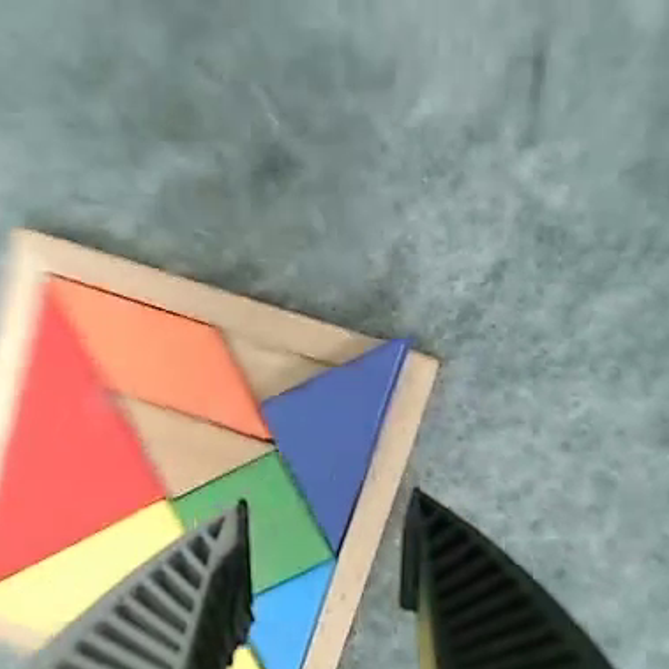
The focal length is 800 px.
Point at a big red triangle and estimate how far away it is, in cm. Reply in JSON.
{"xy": [62, 443], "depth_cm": 23.7}
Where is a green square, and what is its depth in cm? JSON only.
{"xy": [274, 512], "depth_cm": 23.5}
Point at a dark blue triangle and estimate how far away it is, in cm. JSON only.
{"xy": [336, 433], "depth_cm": 22.7}
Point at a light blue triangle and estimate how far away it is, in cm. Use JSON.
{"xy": [292, 618], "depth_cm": 24.3}
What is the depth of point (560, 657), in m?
0.093
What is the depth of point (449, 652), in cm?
9.4
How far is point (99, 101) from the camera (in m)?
0.226
